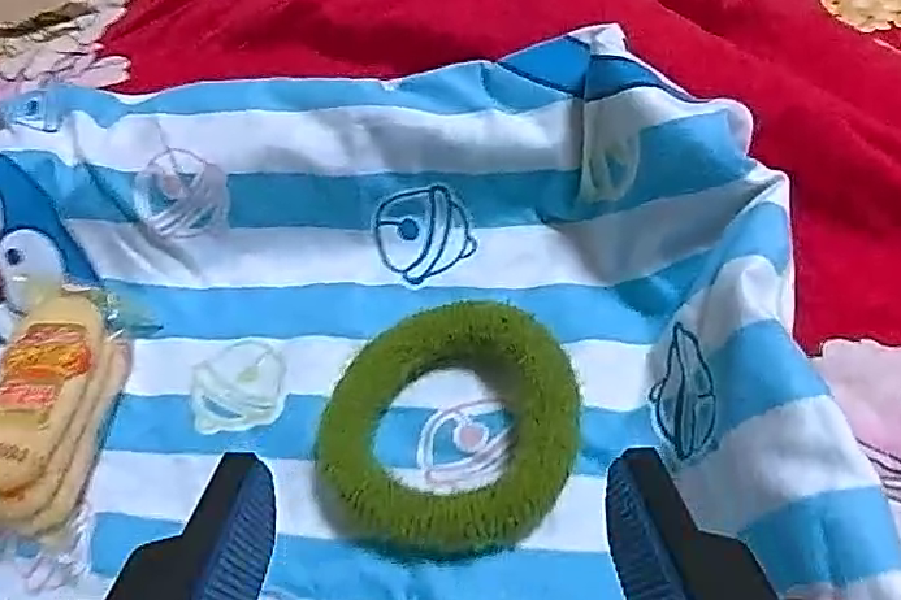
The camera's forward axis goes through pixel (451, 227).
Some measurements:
(1) Find the green scrunchie in the camera frame (x right, y down, z forward) and report its coordinates in meters.
Solution: [0.013, 0.022, 0.234]
